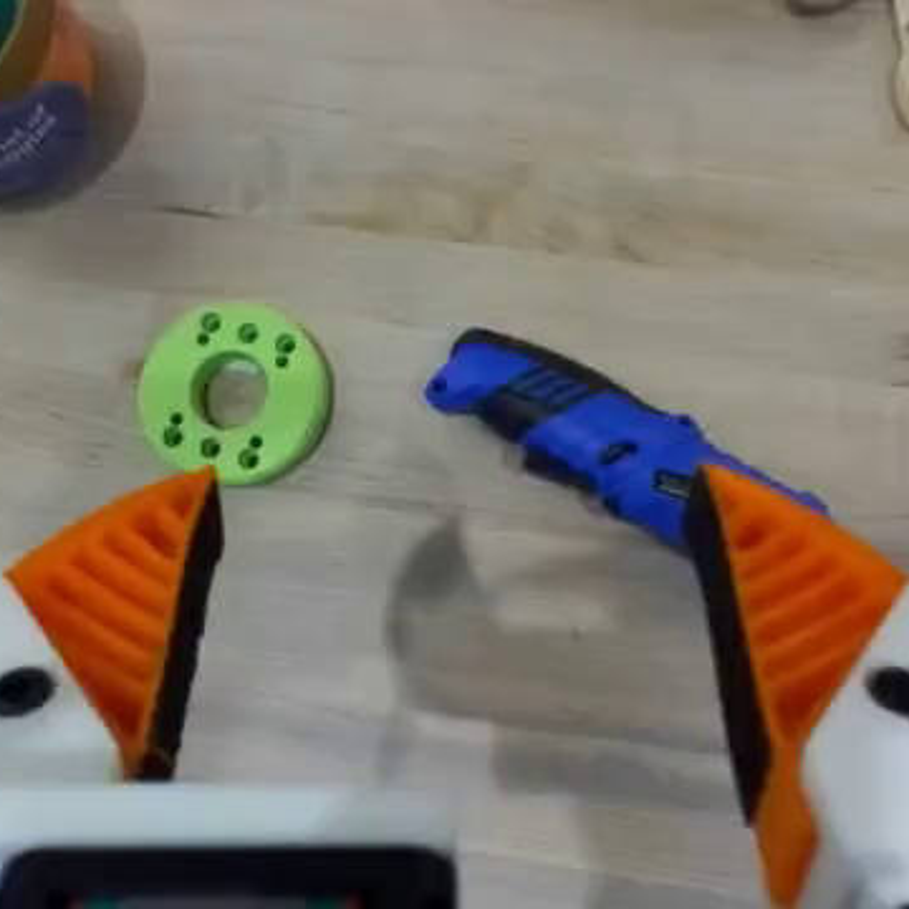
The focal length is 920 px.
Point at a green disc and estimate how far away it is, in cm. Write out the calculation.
Position in the image: (233, 332)
Endpoints: (146, 360), (325, 423)
Apparent size = sqrt((325 - 146)^2 + (423 - 360)^2) = 190 px
Physical size ≈ 9.1 cm
Depth = focal length * physical size / apparent size = 920 * 9.1 / 190 = 44.1 cm
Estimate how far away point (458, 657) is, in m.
0.430
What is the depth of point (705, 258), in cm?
45.1
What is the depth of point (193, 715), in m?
0.435
